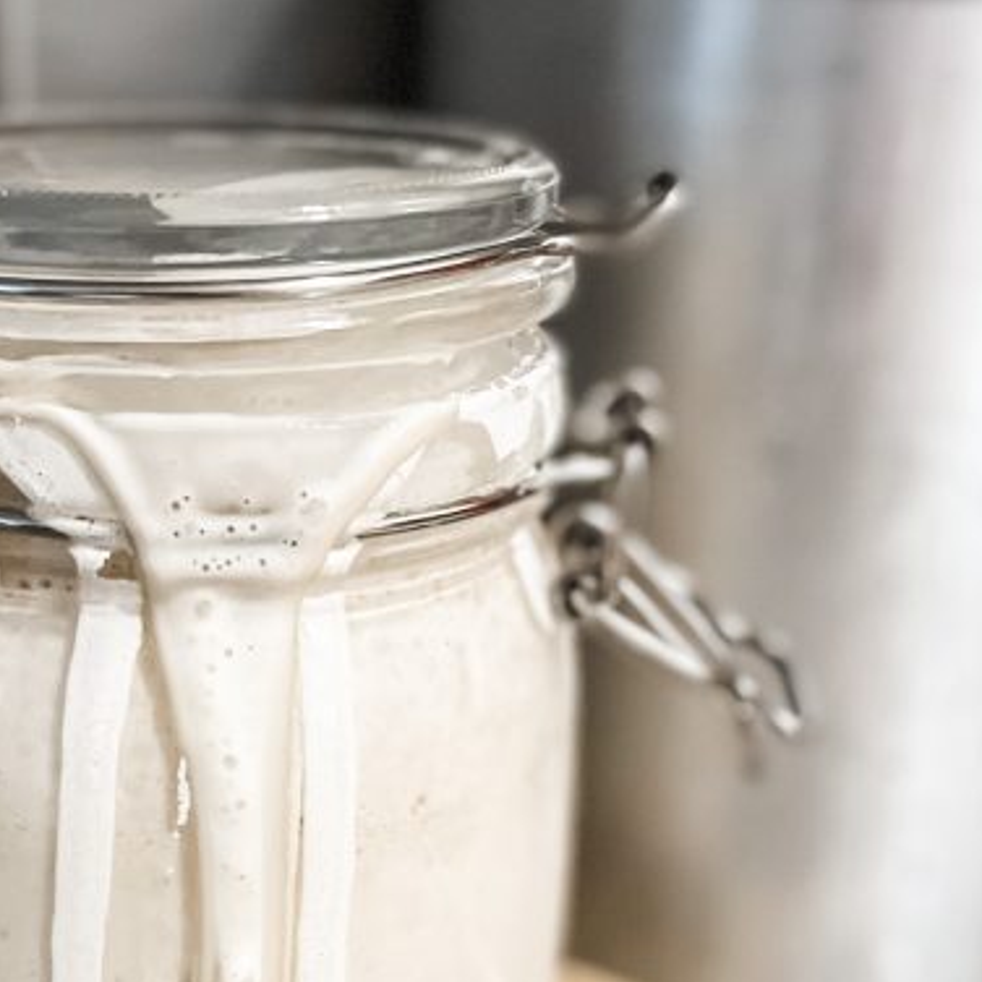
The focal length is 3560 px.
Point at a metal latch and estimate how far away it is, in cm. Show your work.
Pixel: (646, 575)
Opposite edges: (568, 419), (758, 740)
Span in the image = √((758 − 568)² + (740 − 419)²) = 373 px
Real span ≈ 5.2 cm
Distance from the camera = focal length × real span / span in the image = 3560 × 5.2 / 373 = 49.6 cm
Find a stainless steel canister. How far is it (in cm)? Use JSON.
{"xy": [902, 372], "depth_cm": 53.4}
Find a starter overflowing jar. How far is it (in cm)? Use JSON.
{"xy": [163, 756], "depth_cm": 44.2}
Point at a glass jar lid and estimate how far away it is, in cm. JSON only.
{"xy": [160, 199], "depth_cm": 43.8}
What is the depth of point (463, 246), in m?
0.45
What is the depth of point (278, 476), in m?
0.44
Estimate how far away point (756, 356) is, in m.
0.54
